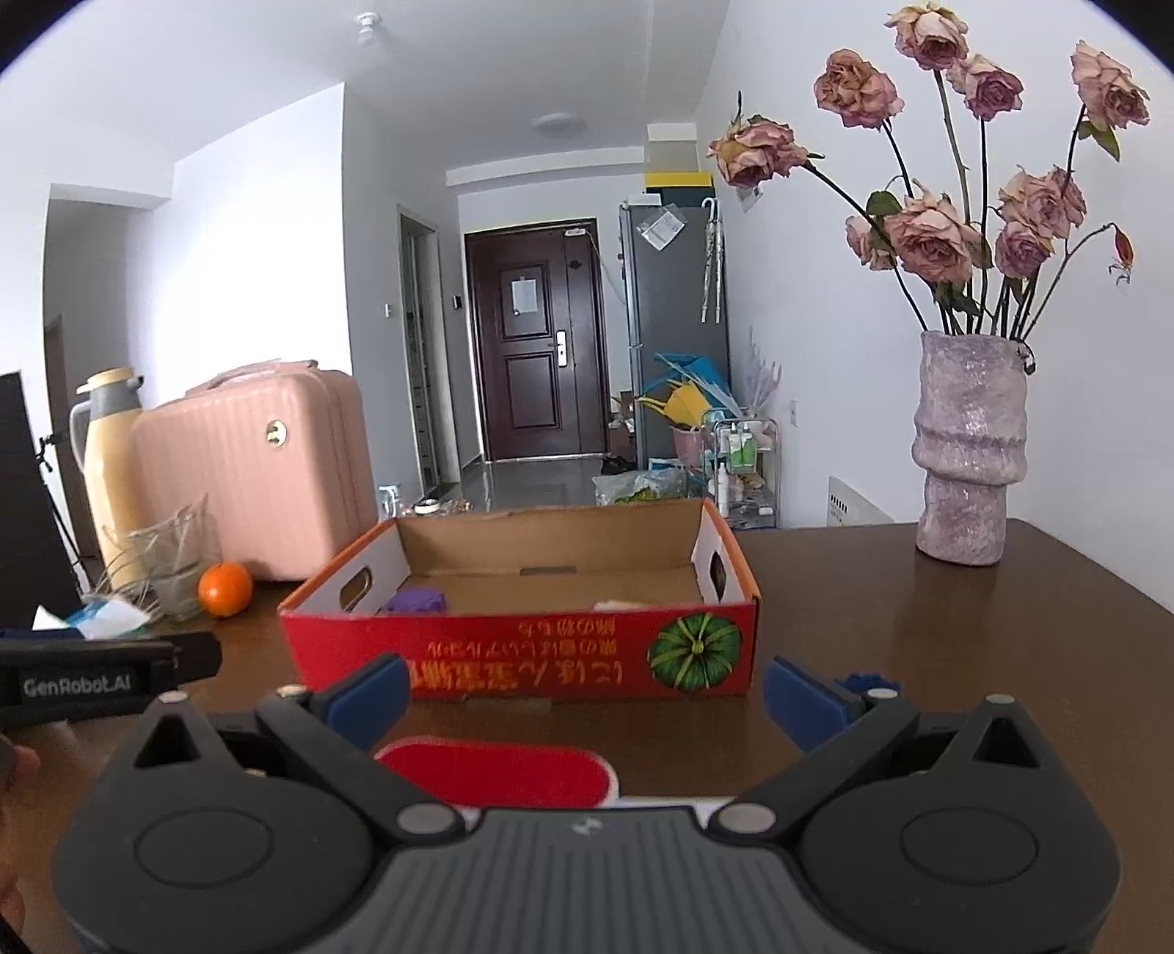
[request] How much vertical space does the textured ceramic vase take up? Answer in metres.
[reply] 0.227 m
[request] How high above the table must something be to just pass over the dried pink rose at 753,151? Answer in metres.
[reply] 0.394 m
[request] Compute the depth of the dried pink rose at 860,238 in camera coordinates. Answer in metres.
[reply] 0.472 m
